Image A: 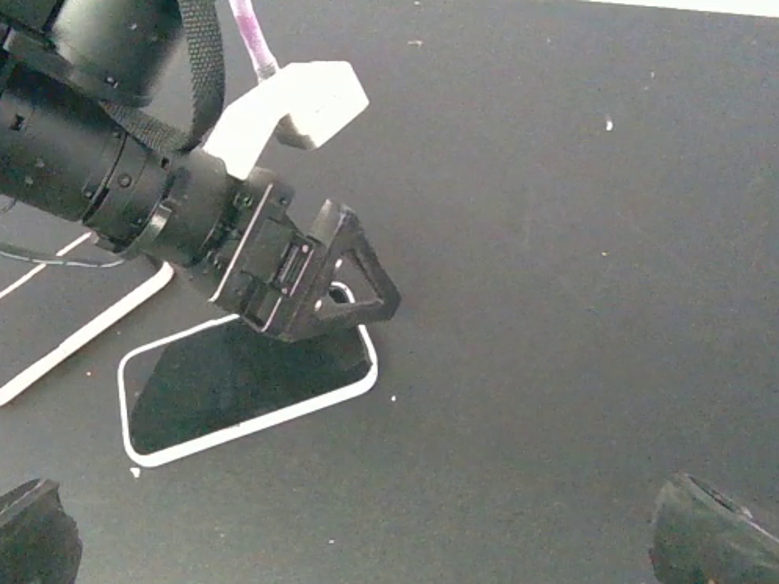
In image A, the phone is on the left.
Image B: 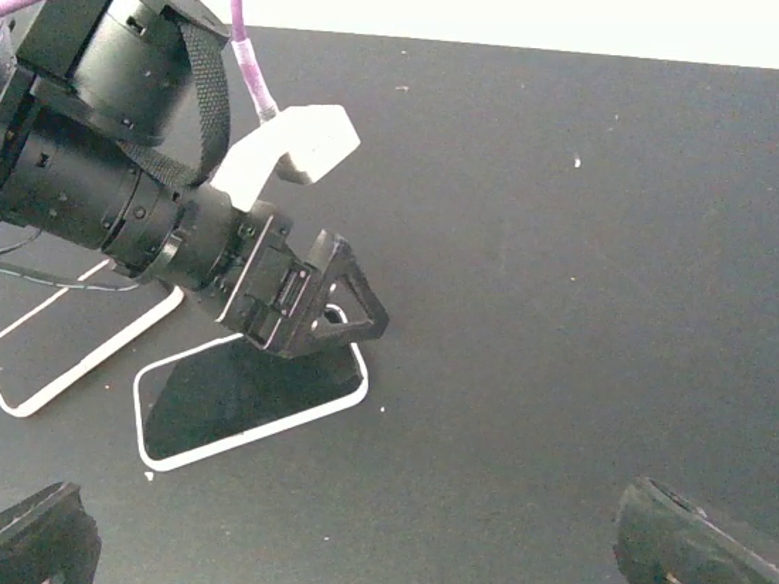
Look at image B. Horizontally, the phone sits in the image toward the left.
